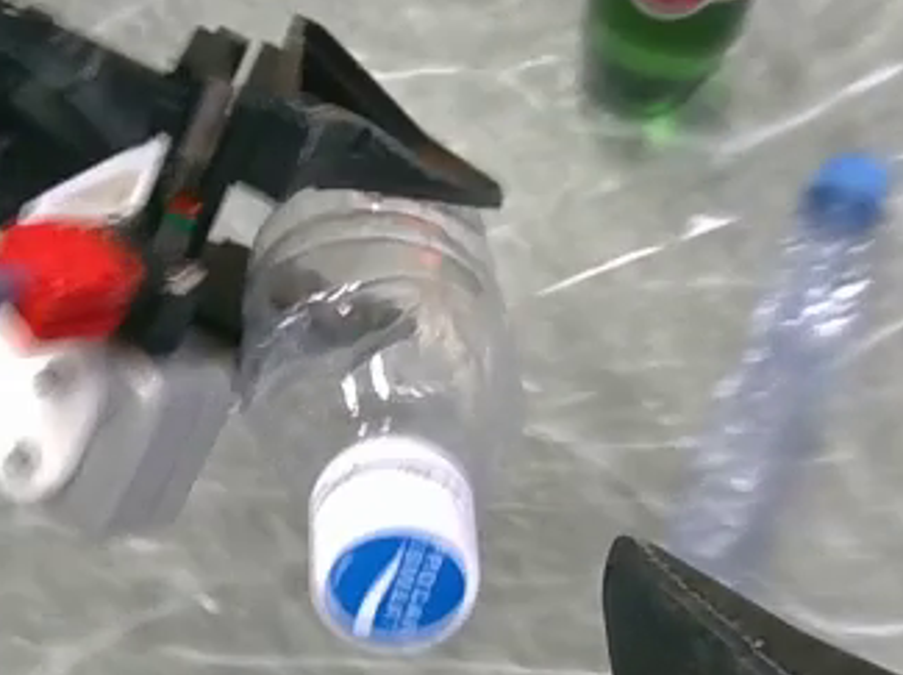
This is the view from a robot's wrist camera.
The vertical direction in the picture that takes the apparently bottle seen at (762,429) to the blue cap seen at (848,193) is up.
to get centred horizontally in the frame, the blue cap seen at (848,193) needs to go left.
